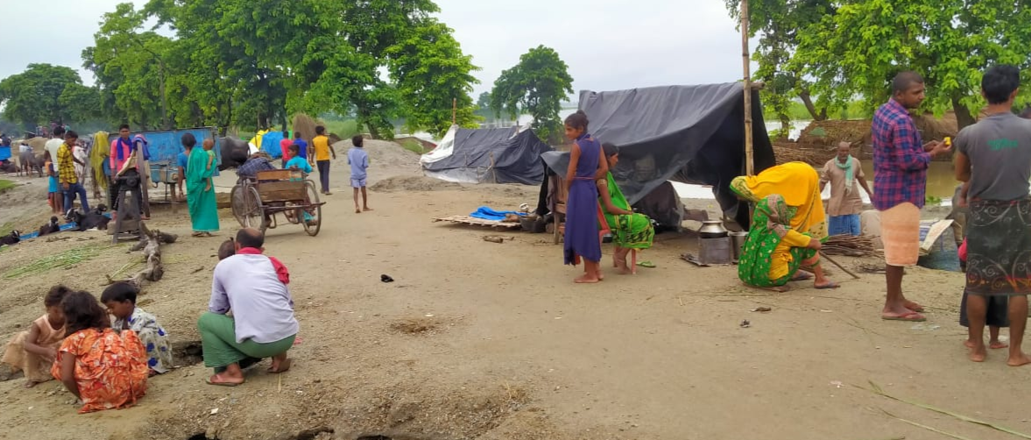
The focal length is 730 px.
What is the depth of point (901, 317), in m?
5.26
